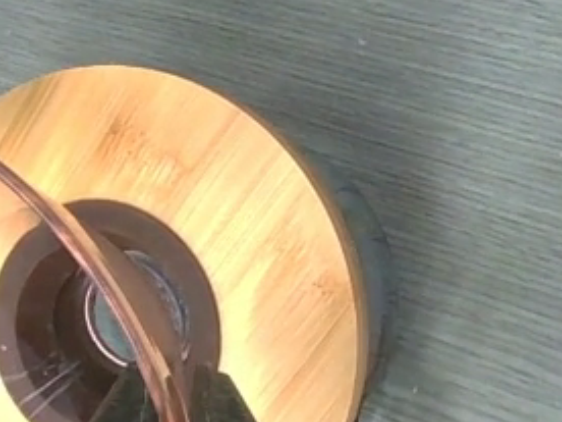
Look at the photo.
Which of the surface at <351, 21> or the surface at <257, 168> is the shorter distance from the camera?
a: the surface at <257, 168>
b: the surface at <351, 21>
a

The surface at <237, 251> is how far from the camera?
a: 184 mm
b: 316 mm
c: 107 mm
a

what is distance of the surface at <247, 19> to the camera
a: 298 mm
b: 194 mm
a

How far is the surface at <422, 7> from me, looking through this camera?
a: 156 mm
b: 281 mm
b

